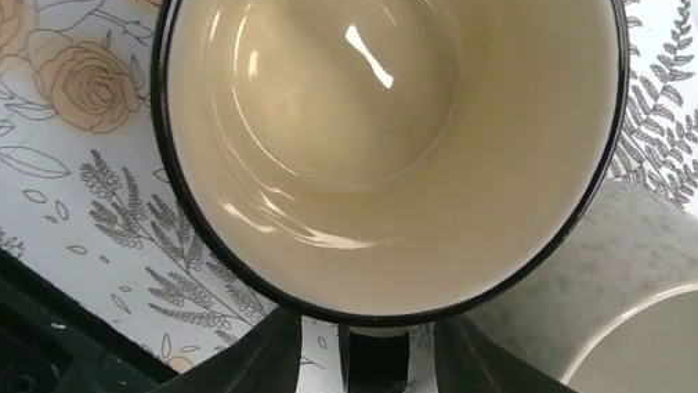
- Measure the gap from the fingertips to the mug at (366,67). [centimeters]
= 7.7
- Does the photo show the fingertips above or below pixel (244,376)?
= above
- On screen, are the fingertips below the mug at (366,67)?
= yes
